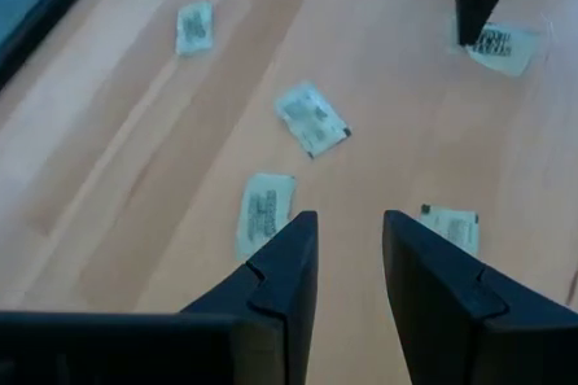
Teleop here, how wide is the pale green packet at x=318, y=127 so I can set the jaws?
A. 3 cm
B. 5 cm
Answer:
A
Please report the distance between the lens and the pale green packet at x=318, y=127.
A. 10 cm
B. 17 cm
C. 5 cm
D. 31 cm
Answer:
D
